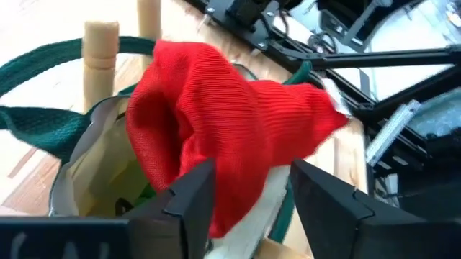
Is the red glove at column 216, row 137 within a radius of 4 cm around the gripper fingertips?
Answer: Yes.
